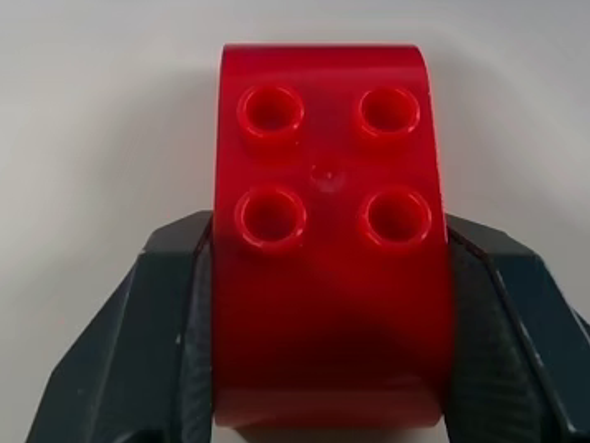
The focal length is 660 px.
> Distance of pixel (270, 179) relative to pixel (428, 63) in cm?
They're about 3.7 centimetres apart.
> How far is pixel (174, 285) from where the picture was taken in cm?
That's 7.2 centimetres.
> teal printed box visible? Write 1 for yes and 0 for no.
0
